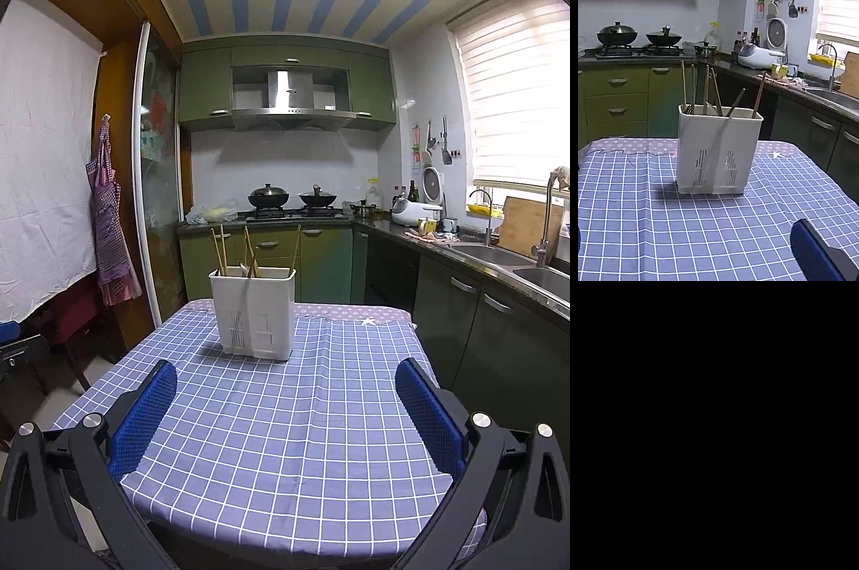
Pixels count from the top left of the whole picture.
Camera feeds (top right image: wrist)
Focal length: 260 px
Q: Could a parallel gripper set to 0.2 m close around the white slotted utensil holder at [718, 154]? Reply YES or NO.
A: YES.
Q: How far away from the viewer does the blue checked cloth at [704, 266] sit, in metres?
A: 0.333 m.
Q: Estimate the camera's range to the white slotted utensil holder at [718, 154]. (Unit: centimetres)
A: 45.2 cm.
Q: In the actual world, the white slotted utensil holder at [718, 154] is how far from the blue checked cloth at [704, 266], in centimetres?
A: 19.9 cm.
